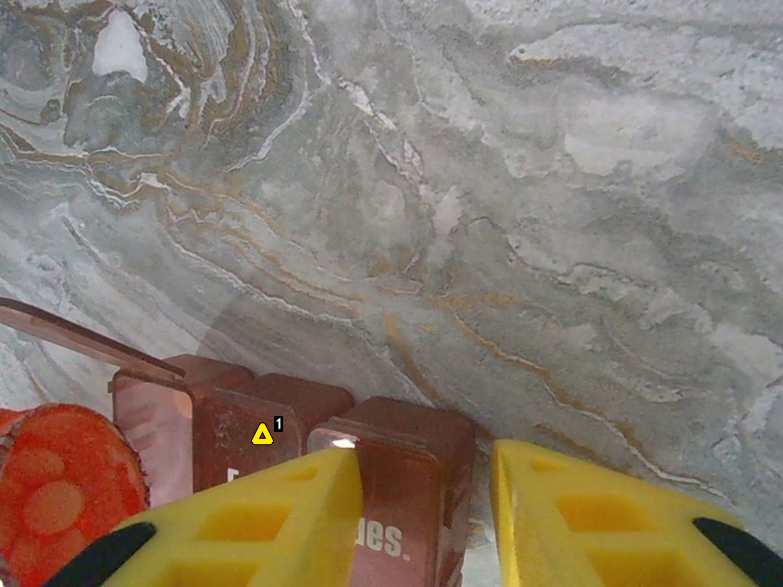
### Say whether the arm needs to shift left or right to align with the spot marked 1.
left

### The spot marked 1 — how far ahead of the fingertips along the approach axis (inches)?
0.4 inches

